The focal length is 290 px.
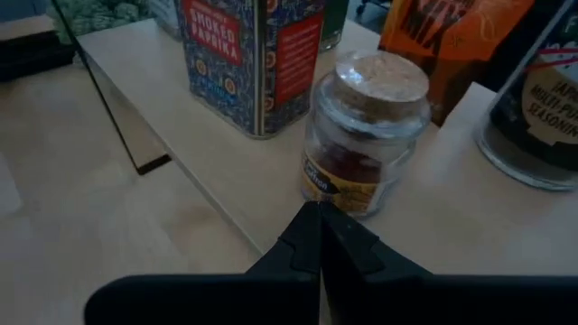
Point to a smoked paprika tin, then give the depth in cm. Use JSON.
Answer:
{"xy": [248, 54], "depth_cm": 12.0}

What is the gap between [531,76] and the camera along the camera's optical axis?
12.7cm

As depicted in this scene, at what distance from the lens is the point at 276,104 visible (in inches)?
5.41

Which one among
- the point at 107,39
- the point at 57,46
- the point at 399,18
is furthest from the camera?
the point at 57,46

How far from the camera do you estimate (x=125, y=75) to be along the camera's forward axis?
0.565ft

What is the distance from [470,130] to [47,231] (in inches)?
13.60

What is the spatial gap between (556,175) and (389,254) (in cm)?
12.5

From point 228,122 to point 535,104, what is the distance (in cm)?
14.2

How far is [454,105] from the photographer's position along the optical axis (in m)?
0.16

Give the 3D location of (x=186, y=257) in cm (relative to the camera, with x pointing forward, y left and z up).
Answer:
(25.6, 9.3, -8.2)

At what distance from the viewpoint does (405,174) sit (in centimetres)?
13.9

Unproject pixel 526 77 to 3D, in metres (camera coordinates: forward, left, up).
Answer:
(0.130, -0.105, 0.039)

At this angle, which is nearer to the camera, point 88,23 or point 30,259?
point 30,259

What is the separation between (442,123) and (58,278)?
309 mm

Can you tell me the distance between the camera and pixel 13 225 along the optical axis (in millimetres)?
262

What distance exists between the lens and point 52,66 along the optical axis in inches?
16.58

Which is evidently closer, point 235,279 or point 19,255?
point 235,279

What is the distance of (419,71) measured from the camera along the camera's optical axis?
0.09 meters
